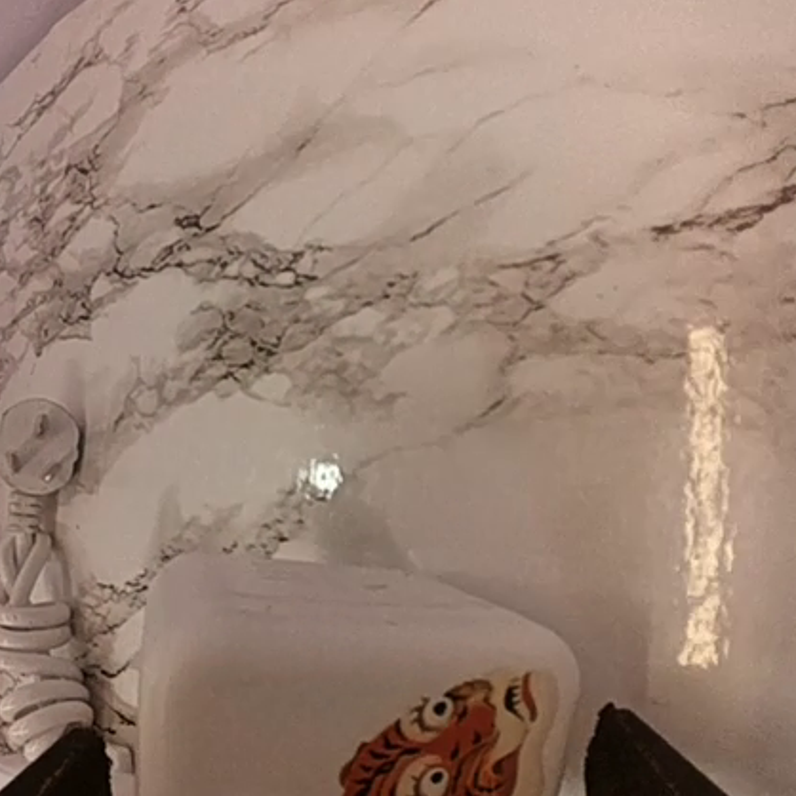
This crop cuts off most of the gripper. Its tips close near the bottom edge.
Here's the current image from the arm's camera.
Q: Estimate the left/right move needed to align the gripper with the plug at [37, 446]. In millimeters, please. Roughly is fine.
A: 104 millimeters to the left
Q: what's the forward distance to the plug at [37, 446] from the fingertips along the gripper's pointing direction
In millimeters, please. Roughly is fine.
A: 128 millimeters
